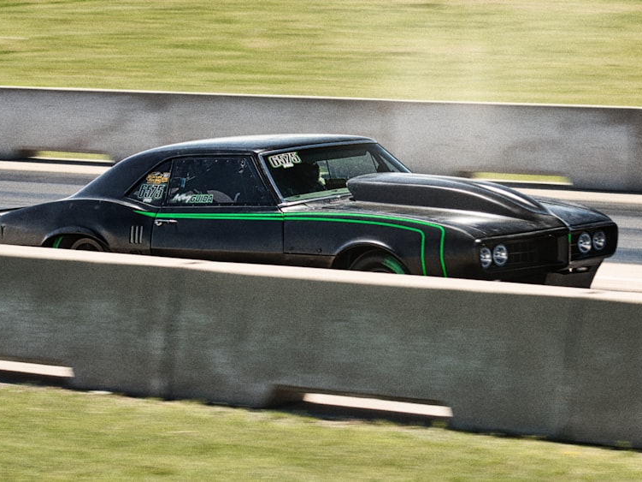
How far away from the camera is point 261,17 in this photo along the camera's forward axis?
5696cm

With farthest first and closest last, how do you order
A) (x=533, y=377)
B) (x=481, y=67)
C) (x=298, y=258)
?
(x=481, y=67)
(x=298, y=258)
(x=533, y=377)

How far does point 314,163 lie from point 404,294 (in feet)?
19.1

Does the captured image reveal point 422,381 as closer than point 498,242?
Yes

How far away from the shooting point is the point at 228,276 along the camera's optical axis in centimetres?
1266

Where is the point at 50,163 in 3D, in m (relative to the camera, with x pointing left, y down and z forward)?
(3.94, -1.13, 36.09)

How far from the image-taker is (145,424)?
11770 millimetres

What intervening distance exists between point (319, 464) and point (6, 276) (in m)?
4.02

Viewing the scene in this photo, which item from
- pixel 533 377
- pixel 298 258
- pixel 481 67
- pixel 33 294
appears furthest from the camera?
pixel 481 67

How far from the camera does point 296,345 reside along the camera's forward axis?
12.4 metres

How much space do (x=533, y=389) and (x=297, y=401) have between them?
197 centimetres

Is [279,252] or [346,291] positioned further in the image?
[279,252]

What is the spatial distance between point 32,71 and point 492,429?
39.9 meters

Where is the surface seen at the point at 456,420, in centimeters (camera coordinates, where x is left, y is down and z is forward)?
(-64, 85, 1164)

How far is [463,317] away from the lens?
1153 centimetres

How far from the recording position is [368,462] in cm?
1028

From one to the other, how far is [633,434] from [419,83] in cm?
3487

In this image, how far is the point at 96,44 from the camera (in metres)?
54.8

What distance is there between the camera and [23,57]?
53244mm

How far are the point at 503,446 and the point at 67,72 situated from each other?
39.8 metres

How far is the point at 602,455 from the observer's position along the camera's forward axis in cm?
1063

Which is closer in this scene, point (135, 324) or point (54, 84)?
point (135, 324)

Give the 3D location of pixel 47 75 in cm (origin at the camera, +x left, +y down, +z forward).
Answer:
(549, -331, 4964)
